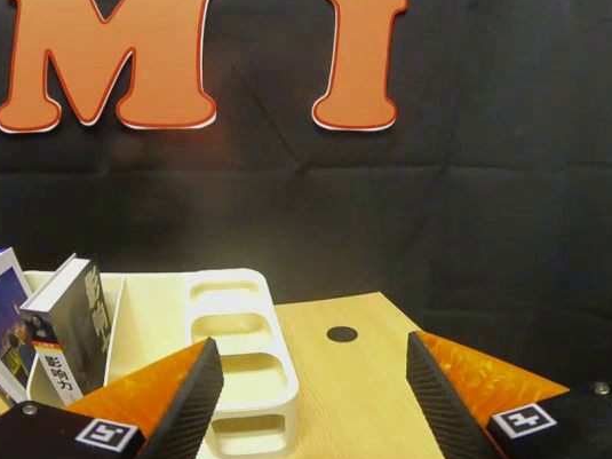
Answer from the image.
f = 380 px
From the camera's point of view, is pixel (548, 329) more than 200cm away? No
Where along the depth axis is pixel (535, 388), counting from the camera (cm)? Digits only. 9.0
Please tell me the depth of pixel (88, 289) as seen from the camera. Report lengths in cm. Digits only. 33.8
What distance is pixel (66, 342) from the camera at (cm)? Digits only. 26.0
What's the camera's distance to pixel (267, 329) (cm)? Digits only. 36.7
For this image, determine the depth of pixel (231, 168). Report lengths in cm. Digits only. 53.8
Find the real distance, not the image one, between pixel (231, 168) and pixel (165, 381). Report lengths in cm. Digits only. 46.0
